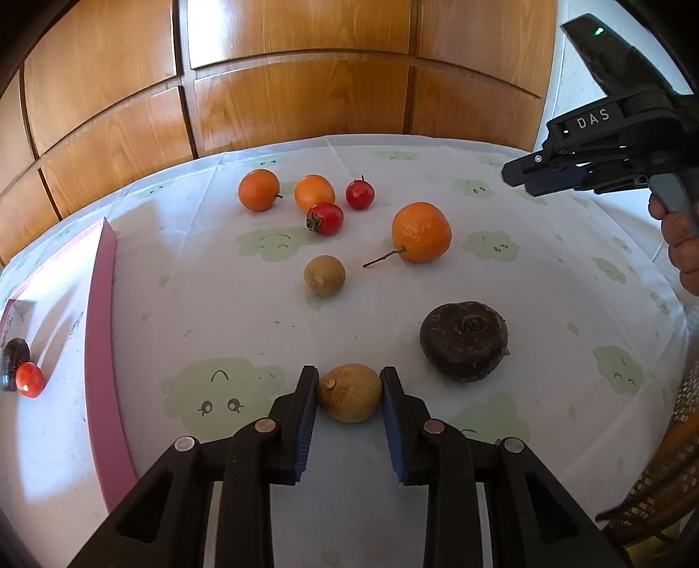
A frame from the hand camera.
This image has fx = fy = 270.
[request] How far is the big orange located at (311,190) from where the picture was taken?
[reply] Looks like 20.8 centimeters.
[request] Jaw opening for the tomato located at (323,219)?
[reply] Just about 2.7 centimeters.
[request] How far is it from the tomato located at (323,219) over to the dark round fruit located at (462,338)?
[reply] 13.0 centimeters or so.
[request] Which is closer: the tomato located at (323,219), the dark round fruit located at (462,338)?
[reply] The dark round fruit is closer to the camera.
